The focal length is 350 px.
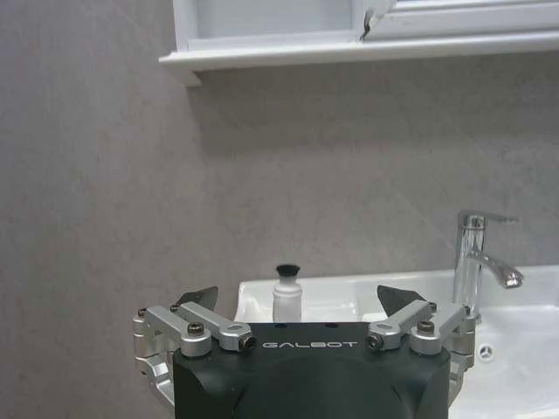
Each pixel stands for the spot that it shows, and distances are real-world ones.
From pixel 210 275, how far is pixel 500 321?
0.519 meters

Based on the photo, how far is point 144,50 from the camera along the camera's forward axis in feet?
1.977

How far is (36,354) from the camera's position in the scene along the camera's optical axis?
67.8 cm

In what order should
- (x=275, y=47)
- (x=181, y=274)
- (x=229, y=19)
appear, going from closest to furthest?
1. (x=275, y=47)
2. (x=229, y=19)
3. (x=181, y=274)

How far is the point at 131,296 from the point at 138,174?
9.33 inches

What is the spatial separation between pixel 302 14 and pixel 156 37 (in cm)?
25.9

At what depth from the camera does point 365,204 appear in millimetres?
634

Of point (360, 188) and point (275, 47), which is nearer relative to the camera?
point (275, 47)

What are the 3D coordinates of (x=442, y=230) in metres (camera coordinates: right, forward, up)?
(0.304, 0.640, -0.033)

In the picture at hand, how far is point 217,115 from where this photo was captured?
0.616m

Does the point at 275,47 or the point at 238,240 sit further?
the point at 238,240

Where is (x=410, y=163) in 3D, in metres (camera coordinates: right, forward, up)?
(0.237, 0.623, 0.091)

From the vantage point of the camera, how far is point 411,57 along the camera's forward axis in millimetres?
510

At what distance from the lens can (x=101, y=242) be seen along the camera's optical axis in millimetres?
648

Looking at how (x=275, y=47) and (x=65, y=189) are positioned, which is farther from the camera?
(x=65, y=189)

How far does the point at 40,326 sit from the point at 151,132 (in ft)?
1.449

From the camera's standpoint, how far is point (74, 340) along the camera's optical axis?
675mm

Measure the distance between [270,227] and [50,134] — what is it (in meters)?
0.436

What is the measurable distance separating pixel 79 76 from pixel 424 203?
664mm

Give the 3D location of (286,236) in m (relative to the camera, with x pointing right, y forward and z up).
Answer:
(0.013, 0.644, -0.042)

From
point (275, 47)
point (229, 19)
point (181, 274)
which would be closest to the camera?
point (275, 47)

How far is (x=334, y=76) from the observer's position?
60.4 cm

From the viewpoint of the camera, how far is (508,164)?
0.621 m
